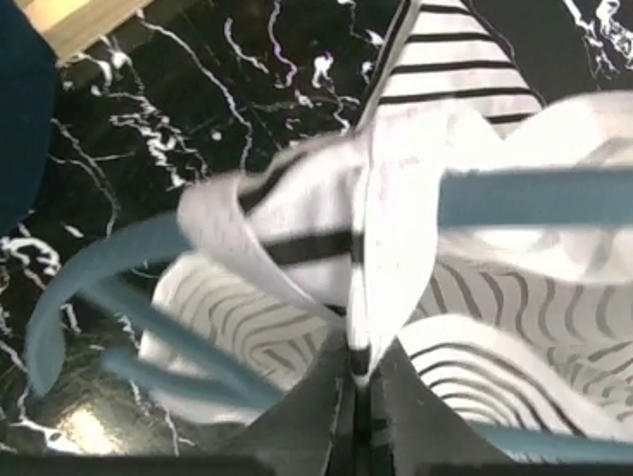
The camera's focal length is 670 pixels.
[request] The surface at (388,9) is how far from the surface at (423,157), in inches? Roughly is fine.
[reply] approximately 15 in
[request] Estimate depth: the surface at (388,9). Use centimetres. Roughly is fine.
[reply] approximately 45 cm
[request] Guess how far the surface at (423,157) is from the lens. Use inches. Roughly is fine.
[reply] approximately 4 in
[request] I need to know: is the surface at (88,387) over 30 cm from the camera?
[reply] yep
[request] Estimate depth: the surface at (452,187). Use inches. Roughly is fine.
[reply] approximately 4 in
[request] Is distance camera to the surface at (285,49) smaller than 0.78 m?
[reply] yep
